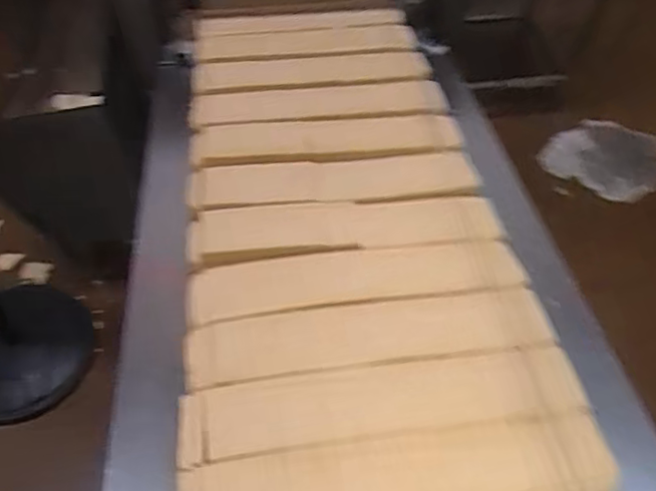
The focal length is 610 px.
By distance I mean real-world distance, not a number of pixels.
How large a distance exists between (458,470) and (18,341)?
1455 millimetres

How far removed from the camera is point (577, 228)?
2.06 metres

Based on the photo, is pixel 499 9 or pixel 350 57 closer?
pixel 350 57

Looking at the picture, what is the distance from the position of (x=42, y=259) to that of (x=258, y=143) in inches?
49.19

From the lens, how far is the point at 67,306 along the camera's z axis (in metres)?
1.74

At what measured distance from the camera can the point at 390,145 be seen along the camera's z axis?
0.88 metres

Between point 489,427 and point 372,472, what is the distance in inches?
4.84

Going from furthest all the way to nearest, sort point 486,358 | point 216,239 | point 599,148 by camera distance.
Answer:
1. point 599,148
2. point 216,239
3. point 486,358

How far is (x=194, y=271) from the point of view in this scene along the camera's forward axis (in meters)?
0.73

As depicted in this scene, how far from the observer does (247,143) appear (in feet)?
2.92

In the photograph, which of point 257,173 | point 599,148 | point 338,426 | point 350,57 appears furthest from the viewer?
point 599,148

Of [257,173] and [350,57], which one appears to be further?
[350,57]

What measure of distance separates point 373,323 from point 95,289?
1402 millimetres

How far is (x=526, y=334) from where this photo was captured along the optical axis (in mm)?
664

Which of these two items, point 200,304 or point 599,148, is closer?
point 200,304

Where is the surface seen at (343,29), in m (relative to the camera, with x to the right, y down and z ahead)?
(0.028, -0.397, 1.093)

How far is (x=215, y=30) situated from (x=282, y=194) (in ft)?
1.68

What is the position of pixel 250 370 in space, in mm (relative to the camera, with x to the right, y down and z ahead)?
(-81, 128, 629)

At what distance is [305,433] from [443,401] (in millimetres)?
141

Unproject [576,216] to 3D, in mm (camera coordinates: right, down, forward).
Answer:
(847, -101, 2102)

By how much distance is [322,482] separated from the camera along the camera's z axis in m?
0.56

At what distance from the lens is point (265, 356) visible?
640 mm

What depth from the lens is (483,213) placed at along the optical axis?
0.79 metres
